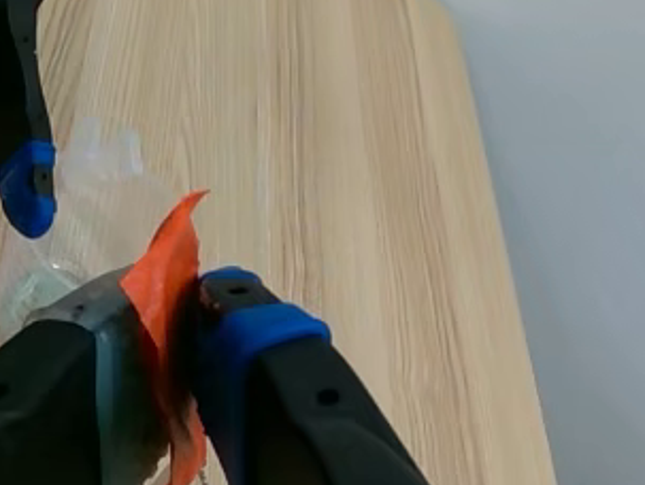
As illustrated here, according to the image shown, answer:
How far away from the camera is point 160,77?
61.8 cm

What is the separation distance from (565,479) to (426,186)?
64.5 centimetres

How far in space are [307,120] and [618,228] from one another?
0.466 metres

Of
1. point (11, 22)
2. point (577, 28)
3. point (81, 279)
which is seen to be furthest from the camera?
point (577, 28)

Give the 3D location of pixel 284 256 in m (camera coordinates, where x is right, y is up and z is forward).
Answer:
(-0.028, -0.010, 0.589)

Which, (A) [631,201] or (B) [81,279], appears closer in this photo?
(B) [81,279]

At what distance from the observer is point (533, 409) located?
65.3 cm

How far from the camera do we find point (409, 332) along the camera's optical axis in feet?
2.031

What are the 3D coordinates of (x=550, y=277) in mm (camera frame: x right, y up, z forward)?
(281, -45, 1055)

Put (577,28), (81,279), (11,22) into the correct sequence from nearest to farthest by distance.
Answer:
(11,22) → (81,279) → (577,28)

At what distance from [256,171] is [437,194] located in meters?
0.191

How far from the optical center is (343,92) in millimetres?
743

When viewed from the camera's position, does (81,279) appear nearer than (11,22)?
No

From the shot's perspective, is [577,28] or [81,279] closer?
[81,279]

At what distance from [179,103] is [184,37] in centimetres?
7.5

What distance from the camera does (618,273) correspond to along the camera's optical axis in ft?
3.314

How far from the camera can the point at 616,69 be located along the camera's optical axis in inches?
35.65

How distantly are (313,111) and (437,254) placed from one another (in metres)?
0.156

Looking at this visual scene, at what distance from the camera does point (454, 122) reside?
823 mm

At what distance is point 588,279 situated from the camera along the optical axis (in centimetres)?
103.3

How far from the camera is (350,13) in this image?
0.824m

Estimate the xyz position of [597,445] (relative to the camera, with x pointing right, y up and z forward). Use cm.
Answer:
(36.9, -27.5, 113.7)

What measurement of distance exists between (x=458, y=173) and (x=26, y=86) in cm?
54.6
